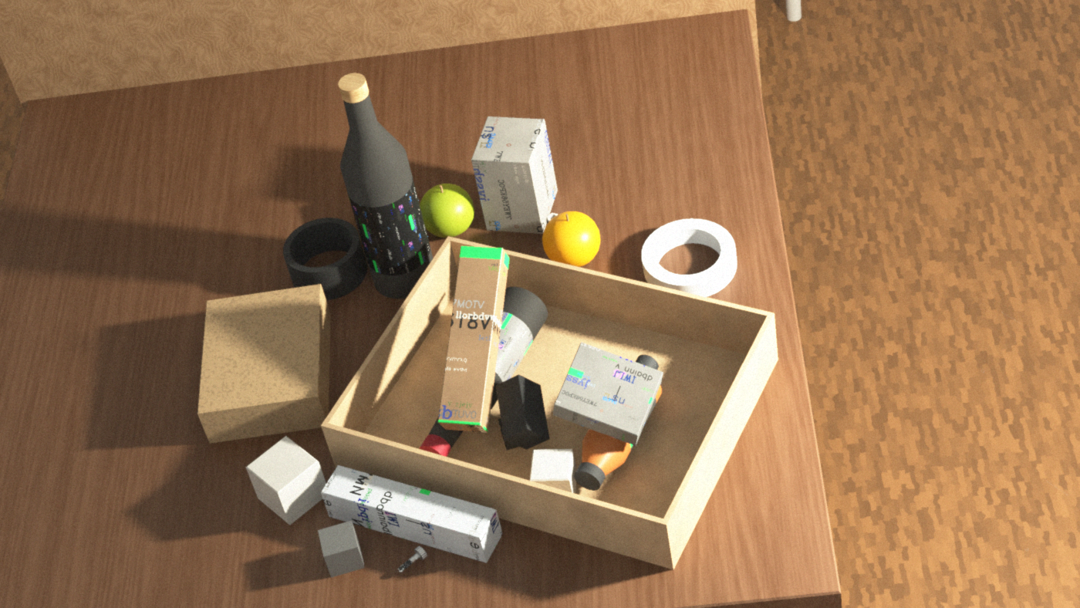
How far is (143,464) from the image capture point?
7.110 ft

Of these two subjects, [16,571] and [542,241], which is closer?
[16,571]

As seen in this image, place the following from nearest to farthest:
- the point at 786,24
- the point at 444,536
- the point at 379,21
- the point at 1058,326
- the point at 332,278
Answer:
1. the point at 444,536
2. the point at 332,278
3. the point at 379,21
4. the point at 1058,326
5. the point at 786,24

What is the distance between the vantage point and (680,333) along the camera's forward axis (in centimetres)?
217.5

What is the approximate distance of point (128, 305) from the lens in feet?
7.703

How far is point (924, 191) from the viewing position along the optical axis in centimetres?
336.1

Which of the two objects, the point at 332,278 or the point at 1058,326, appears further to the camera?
the point at 1058,326

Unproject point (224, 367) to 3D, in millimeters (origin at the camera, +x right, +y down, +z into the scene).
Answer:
(-355, 71, 2179)

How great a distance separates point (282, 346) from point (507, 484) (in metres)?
0.354

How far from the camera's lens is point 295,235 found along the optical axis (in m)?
2.321

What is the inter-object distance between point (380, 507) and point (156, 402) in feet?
1.180

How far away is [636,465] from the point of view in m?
2.062

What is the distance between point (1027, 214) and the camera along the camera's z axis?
10.785 feet

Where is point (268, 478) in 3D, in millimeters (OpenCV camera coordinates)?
(-287, 185, 2052)

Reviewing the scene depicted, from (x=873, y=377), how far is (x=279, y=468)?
1.308 m

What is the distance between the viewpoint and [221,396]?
214.8 cm

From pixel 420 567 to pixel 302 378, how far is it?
27.3 centimetres
